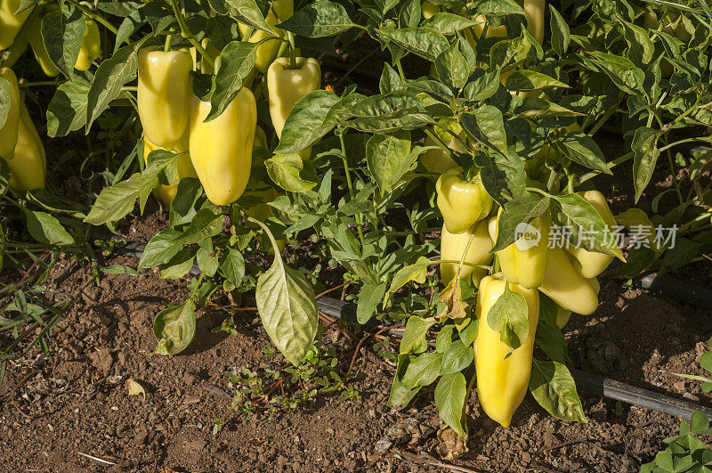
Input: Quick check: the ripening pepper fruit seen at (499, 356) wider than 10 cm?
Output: No.
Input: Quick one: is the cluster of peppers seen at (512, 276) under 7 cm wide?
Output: No.
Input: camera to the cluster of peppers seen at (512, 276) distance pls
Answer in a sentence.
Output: The photo places the cluster of peppers seen at (512, 276) at a depth of 82.2 cm.
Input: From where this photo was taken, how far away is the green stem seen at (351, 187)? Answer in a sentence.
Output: The green stem seen at (351, 187) has a depth from the camera of 89.1 cm.
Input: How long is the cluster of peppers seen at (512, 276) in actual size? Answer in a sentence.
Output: The estimate for the length of the cluster of peppers seen at (512, 276) is 24.0 cm.
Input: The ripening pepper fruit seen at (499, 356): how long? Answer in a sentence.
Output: The longest visible dimension of the ripening pepper fruit seen at (499, 356) is 11.9 cm.
